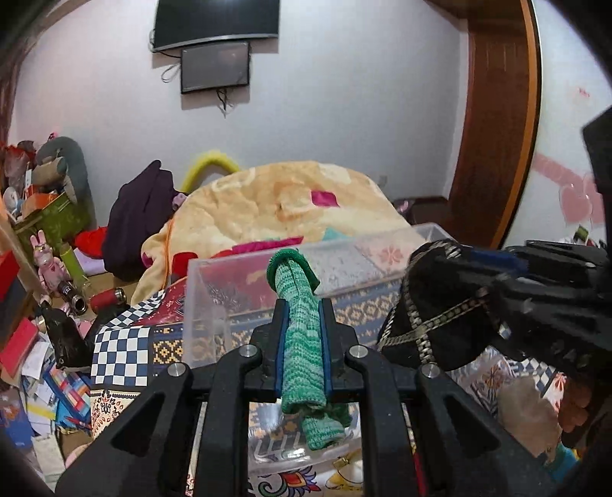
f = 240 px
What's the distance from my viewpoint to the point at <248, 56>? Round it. Close to 97 cm.
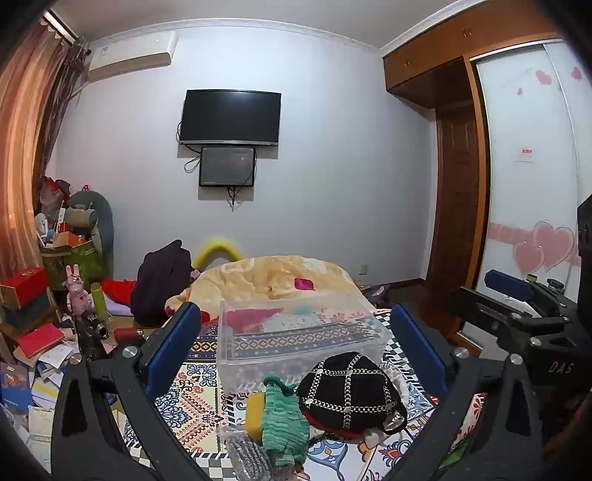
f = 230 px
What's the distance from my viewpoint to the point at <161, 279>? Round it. Close to 82 cm.
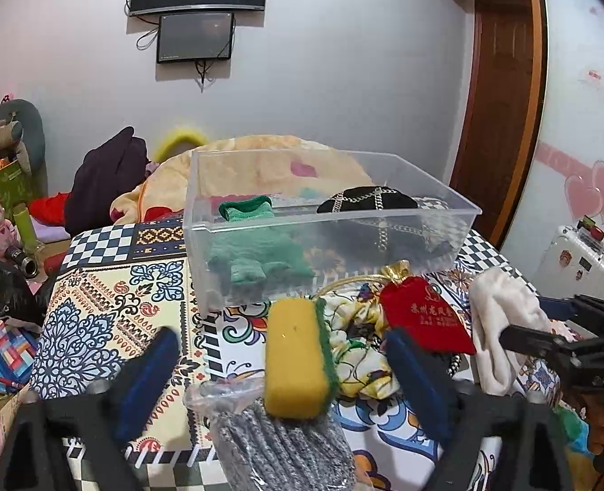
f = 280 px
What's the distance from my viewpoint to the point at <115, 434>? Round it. Close to 5 cm.
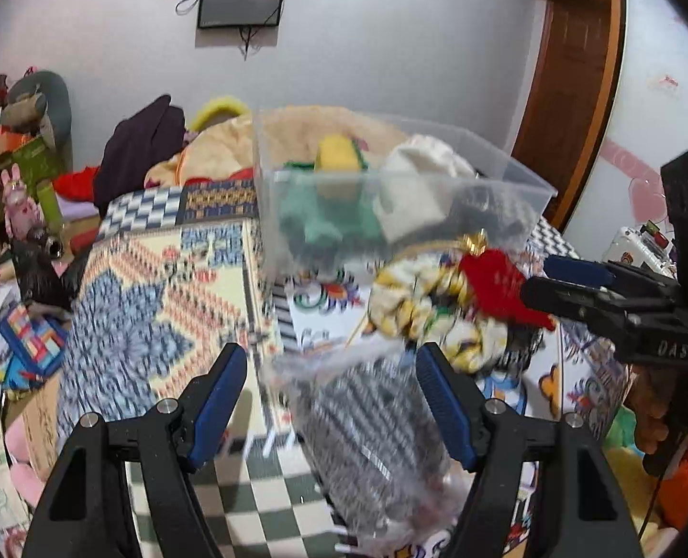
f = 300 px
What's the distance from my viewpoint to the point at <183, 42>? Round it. Close to 92 cm.
